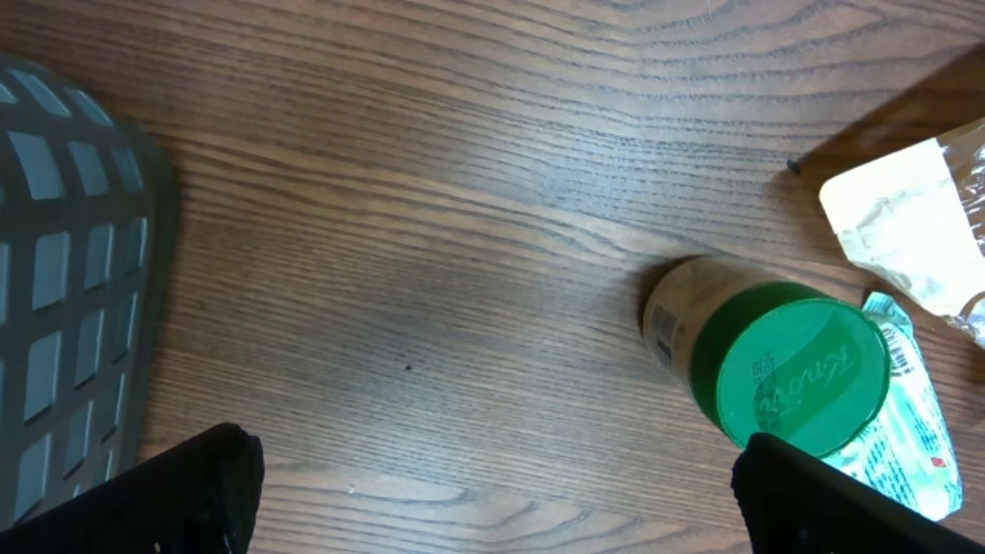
Operator: Would the green-lid jar sit on the right once the photo is rotated through 180 degrees?
[A] no [B] yes
Robot: A
Operator: Where, right or left, would the green-lid jar be in a left-right mirrored copy of the picture?
[A] right [B] left
Robot: B
Operator: Compared with the green-lid jar, does the teal packet at (898, 459) have more room between it and the photo's bottom edge?
[A] yes [B] no
Robot: B
